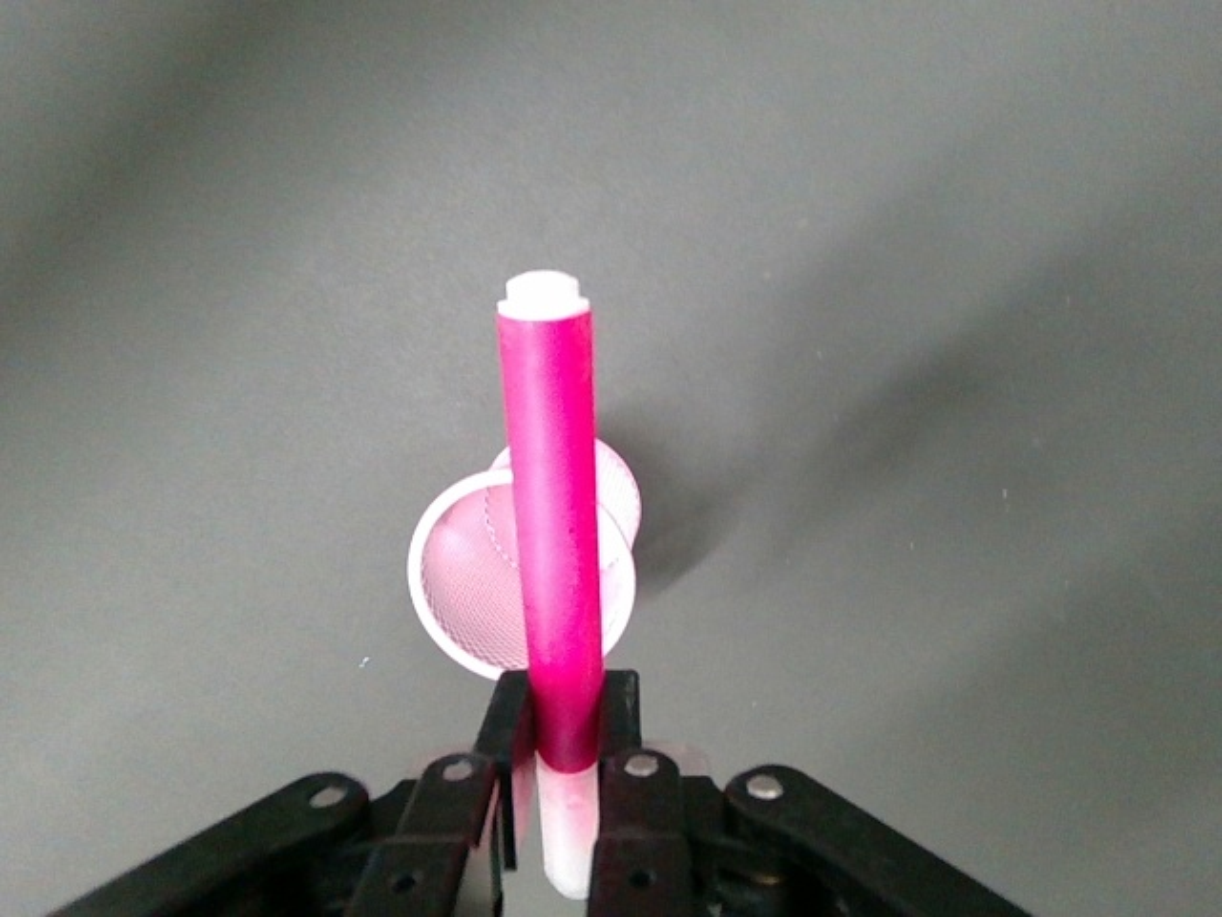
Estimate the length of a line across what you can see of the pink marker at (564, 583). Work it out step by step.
Actual span ≈ 1.4 cm
Edges: (523, 585), (599, 583)
Span in the image = √((599 - 523)² + (585 - 583)²) = 76 px
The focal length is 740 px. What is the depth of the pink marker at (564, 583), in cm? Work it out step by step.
Depth = focal length · actual span / span in the image = 740 · 1.4 / 76 = 13.6 cm
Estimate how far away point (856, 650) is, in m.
0.39
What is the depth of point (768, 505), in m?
0.37
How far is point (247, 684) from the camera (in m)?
0.42
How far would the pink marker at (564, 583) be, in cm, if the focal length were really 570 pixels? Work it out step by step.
Depth = focal length · actual span / span in the image = 570 · 1.4 / 76 = 10.5 cm
